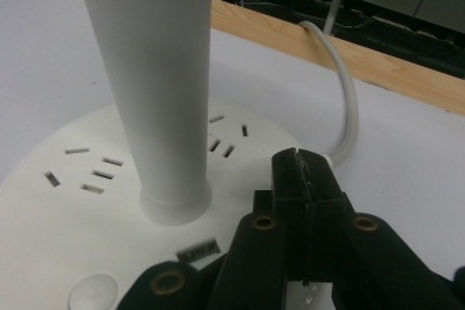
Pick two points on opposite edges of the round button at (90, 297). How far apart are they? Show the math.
True size ≈ 1.2 cm
Edges: (69, 297), (116, 297)
Apparent size = 116 - 69 = 47 px
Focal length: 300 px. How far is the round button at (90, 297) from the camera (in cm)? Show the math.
Depth = focal length · true size / apparent size = 300 · 1.2 / 47 = 7.7 cm
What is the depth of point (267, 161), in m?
0.122
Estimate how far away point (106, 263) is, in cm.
8.8
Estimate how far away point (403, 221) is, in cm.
15.1
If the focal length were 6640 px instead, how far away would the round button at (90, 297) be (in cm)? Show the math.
Depth = focal length · true size / apparent size = 6640 · 1.2 / 47 = 169.5 cm
